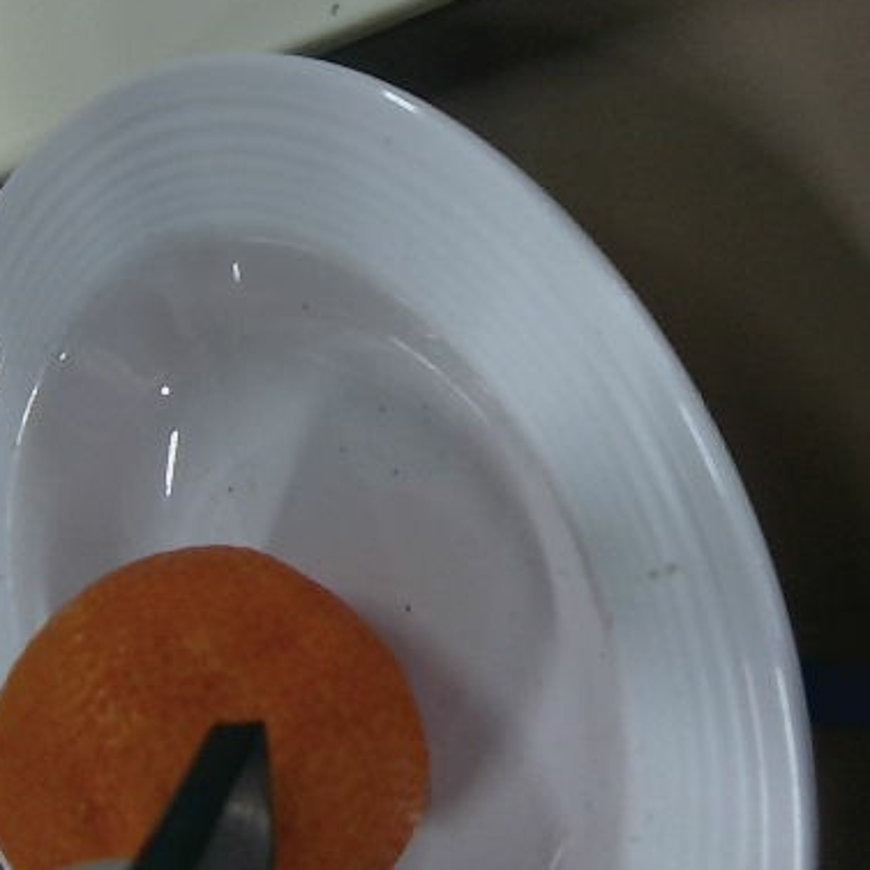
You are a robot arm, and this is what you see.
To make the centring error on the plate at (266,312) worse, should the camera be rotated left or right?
right
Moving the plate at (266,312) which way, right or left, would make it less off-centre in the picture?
right
